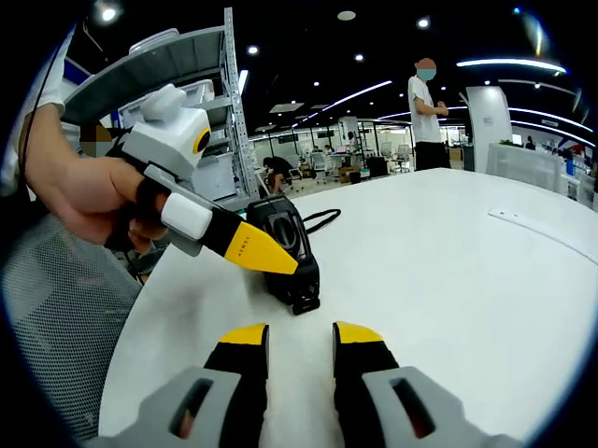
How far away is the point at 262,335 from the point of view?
0.294 feet

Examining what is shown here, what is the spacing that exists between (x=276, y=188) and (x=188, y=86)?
3221 mm

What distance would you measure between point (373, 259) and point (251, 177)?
0.850 meters

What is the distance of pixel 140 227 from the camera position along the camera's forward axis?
130mm

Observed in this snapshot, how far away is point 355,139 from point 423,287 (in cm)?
584.4

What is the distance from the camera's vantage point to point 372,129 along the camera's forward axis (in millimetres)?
5318

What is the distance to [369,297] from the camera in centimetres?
15.5

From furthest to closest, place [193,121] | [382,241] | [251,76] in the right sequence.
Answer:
1. [251,76]
2. [382,241]
3. [193,121]

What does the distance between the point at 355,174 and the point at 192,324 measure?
4.367 metres

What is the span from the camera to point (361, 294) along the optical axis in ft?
0.527

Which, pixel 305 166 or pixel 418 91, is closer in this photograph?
pixel 418 91

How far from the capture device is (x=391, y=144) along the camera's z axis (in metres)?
5.081

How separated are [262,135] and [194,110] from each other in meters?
5.982

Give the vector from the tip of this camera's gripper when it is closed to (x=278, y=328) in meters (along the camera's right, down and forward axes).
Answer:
(-0.022, 0.014, 0.016)

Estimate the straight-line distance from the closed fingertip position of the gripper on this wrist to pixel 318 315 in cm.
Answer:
2.5

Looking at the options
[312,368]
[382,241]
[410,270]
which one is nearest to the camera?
[312,368]

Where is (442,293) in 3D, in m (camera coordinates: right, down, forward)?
(0.119, 0.053, 0.131)

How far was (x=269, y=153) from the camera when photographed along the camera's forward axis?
5.401 meters

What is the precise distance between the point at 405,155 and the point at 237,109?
556.6cm

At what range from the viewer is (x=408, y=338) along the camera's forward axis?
0.105 m

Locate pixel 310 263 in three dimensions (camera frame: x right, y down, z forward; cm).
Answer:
(0.7, 2.7, 16.0)

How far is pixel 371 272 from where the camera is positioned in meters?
0.187

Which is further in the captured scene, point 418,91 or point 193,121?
point 418,91

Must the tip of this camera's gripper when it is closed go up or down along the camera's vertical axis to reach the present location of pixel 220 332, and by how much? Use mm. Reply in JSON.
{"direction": "down", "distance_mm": 24}

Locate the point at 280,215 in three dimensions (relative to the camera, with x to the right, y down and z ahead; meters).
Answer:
(-0.017, -0.013, 0.159)

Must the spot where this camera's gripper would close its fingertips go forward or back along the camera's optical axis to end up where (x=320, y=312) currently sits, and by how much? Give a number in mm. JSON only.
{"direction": "forward", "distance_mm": 26}

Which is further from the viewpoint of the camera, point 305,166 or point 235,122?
point 305,166
